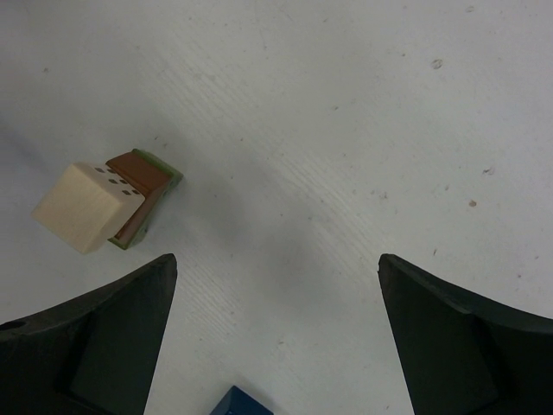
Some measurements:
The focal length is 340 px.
Input: How far into the scene is the spot at pixel [351, 139], counting from the camera? Reply in plain English.
Output: It's about 249 mm away.
Input: If I'm looking through this camera, how far away is the spot at pixel [491, 140]? Reply in plain English.
Output: 254 mm from the camera.
Input: How far away does the spot at pixel [388, 143] sit from the point where this was shot? Reply in plain English.
Output: I'd estimate 250 mm.
Input: Distance from camera: which is greater, the spot at pixel [63, 186] or the spot at pixel [228, 295]? Reply in plain English.
Output: The more distant is the spot at pixel [228, 295].
